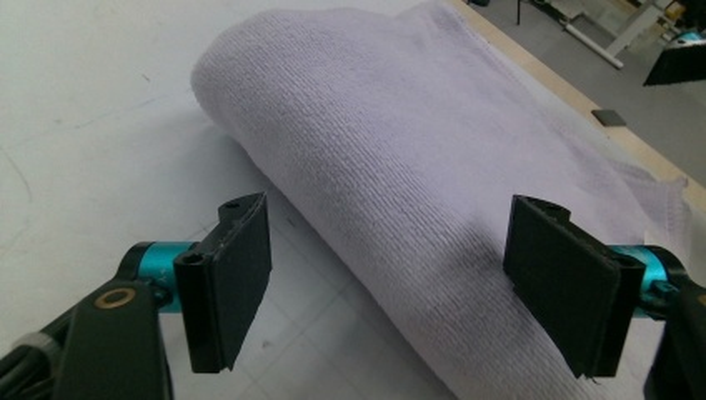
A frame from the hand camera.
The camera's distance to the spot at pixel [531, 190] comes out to 144 mm.
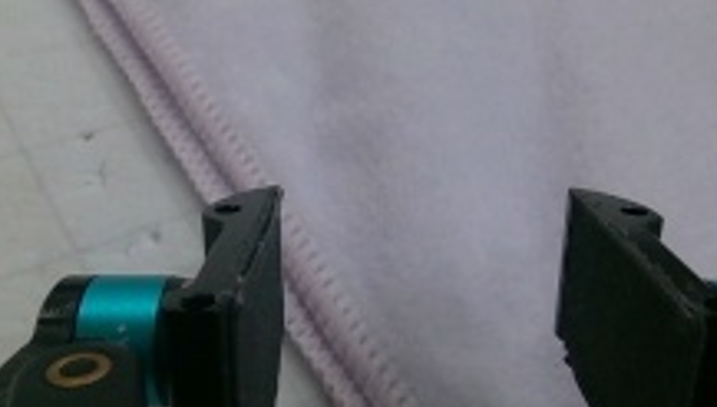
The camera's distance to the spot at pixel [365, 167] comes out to 149 mm.
